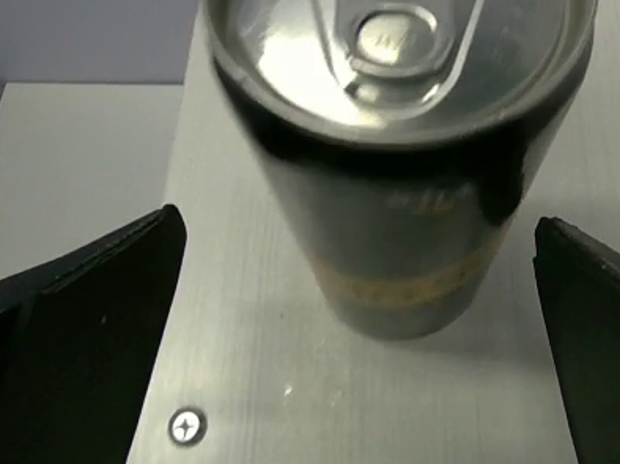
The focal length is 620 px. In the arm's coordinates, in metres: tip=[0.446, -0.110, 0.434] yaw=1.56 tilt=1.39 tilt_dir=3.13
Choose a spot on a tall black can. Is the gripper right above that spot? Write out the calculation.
Tall black can: at (400, 169)
Going straight down, the gripper lands at: (357, 228)
Gap right in the image ≈ 0.006 m
Gap up in the image ≈ -0.021 m, ignoring height (the point only appears above the landing spot because of the viewpoint)
Image right, in the arm's axes = (cos(yaw), sin(yaw)) = (cos(1.56), sin(1.56)) = (0.011, 1.000)
Image up, in the arm's axes = (-sin(yaw), cos(yaw)) = (-1.000, 0.011)
Move = gap right * image right + gap up * image up = 0.006 * (0.011, 1.000) + (-0.021) * (-1.000, 0.011) = (0.021, 0.006) m
Target = tip + move = (0.446, -0.110) + (0.021, 0.006) = (0.467, -0.104) m
Distance to move = sqrt(0.021^2 + 0.006^2) = 0.022 m
Lined up (within 0.02 m)? 0.022 >= 0.02, so no
